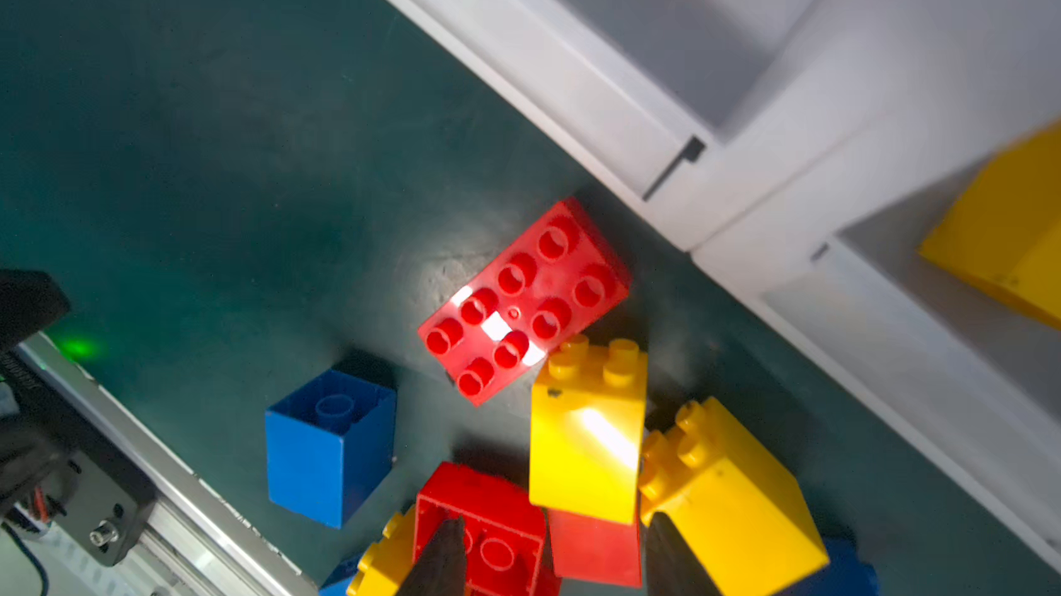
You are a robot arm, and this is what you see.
Q1. To blur out the yellow lego at 730,498 for privacy, which half of the image can stay sharp, left or right?
A1. Left

Q2. If the yellow lego at 730,498 were dragged vertically to the bottom of the photo, would the bottom-right quarter contain it?
A2. Yes

